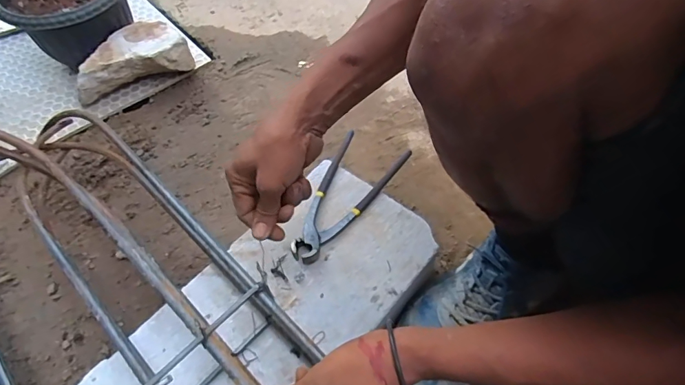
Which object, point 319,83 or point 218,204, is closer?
point 319,83

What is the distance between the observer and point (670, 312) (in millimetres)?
285

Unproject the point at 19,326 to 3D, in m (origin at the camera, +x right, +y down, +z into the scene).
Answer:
(-0.412, 0.170, 0.540)

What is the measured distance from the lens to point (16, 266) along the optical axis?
1.942 feet

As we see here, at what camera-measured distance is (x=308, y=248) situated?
0.493 m

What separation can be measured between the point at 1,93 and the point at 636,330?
99.7 cm

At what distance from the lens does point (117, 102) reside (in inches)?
30.28

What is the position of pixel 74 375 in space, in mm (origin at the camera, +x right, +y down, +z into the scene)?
(-319, 217, 502)

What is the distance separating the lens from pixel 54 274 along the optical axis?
584 millimetres

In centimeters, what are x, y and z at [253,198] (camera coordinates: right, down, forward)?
(-8.7, 0.6, 41.3)

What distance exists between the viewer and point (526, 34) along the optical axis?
17.2 centimetres

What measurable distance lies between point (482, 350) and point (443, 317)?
0.556ft

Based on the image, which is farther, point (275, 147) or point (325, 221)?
point (325, 221)

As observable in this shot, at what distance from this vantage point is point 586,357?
28.4cm

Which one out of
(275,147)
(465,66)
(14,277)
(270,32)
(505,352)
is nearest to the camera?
(465,66)

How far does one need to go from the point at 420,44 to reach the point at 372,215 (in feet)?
1.112

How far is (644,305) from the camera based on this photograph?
0.981 feet

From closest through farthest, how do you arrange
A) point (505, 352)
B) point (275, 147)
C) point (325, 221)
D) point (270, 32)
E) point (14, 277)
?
1. point (505, 352)
2. point (275, 147)
3. point (325, 221)
4. point (14, 277)
5. point (270, 32)

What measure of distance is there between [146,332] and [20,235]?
0.322 m

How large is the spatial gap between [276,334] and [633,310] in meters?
0.319

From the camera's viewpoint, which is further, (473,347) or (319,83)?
(319,83)

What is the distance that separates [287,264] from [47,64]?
677 millimetres

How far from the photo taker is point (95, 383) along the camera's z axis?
0.425 meters
